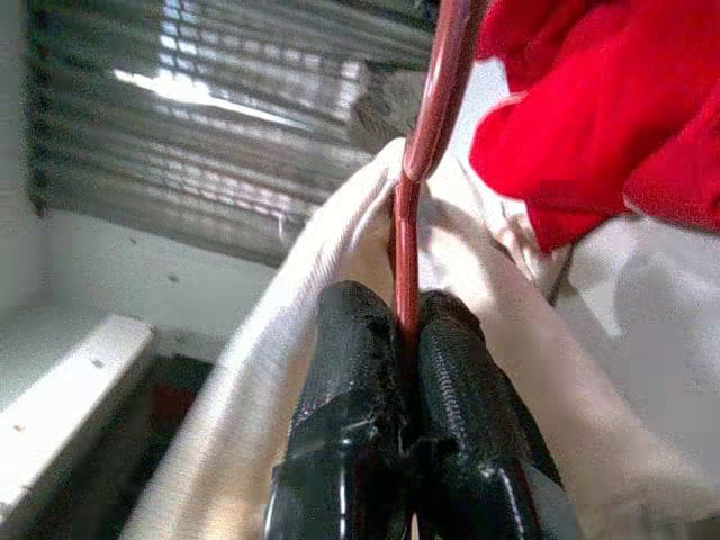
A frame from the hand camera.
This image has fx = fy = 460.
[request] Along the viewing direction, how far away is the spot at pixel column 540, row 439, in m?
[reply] 0.064 m
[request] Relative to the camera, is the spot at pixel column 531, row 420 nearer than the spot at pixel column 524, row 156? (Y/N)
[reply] Y
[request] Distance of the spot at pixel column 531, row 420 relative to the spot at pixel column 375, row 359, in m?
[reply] 0.025 m
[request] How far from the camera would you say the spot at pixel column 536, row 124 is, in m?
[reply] 0.246 m
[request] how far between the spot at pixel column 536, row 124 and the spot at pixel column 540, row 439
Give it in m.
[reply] 0.220 m
